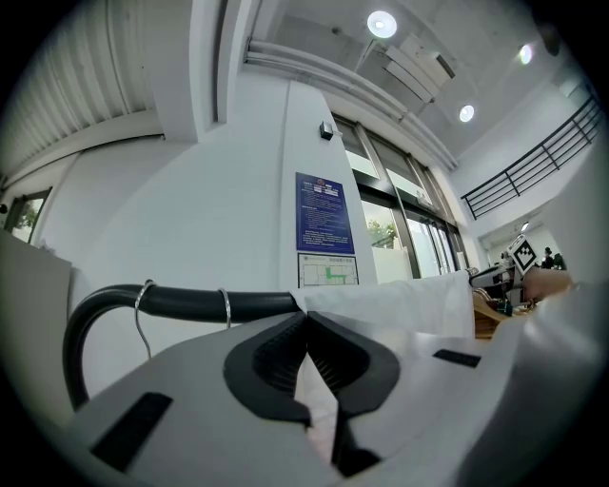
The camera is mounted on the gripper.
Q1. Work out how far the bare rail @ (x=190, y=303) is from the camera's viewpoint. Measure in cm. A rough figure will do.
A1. 8 cm

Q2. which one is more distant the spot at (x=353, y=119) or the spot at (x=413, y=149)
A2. the spot at (x=413, y=149)

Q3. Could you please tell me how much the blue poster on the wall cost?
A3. Sorry, I can't tell from the photo.

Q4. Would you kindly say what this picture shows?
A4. It shows a gripper in front of a black rail with white cloth on it, in a white room with tall windows.

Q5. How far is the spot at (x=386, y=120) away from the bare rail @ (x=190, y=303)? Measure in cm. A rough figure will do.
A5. 392 cm

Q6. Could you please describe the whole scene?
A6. This is a fisheye view inside a bright, white-walled room, with a gripper's black jaws in the foreground. Behind them is a black rail with metal hooks and a white cloth hanging on it, and a blue poster is on the wall. Tall windows, round ceiling lights and an upper railing can be seen further back.

